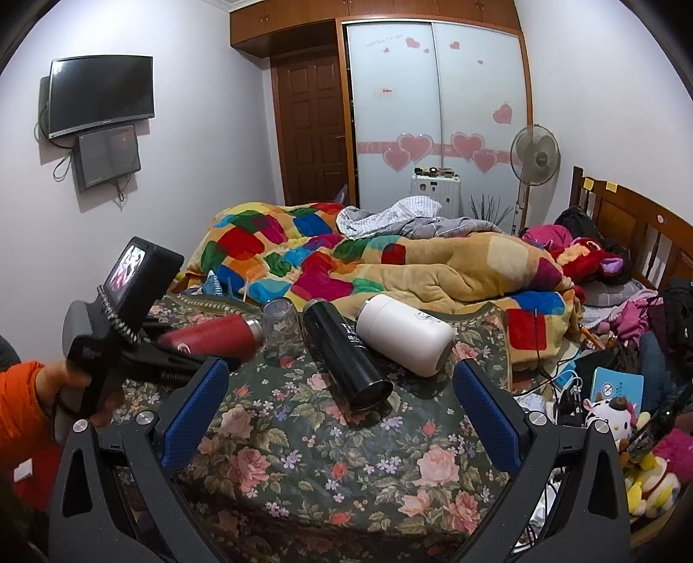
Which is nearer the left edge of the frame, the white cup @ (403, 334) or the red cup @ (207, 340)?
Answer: the red cup
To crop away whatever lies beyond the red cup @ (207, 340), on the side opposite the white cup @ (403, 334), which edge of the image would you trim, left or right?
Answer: left
